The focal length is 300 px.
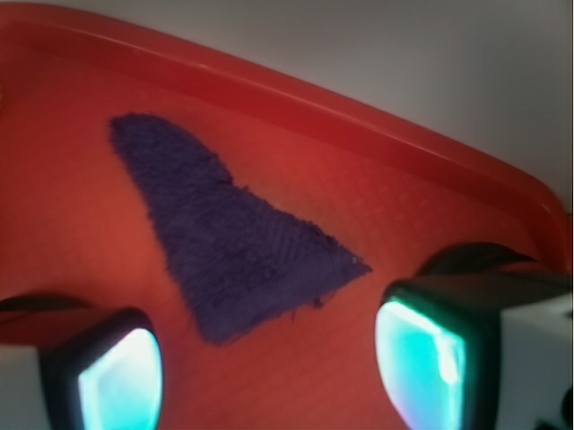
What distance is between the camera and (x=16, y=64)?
0.480 ft

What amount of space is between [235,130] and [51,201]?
9.9 centimetres

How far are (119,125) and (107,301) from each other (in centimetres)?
8.8

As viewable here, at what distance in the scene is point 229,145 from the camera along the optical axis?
0.154 meters

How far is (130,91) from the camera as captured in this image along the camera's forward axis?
0.502 ft

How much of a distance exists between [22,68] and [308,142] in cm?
16.3

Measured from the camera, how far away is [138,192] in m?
0.146

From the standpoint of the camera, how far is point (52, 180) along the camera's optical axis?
142 mm

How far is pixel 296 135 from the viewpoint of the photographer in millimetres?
160

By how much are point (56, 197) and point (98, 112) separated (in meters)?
0.049

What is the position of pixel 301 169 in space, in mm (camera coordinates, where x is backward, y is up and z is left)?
(-157, 26, -15)

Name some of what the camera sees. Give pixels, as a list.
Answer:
- cloth [229,234]

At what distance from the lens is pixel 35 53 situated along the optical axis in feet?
0.483

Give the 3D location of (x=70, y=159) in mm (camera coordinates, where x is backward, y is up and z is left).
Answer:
(-145, 30, 103)

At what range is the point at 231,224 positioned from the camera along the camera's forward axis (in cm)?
14.9
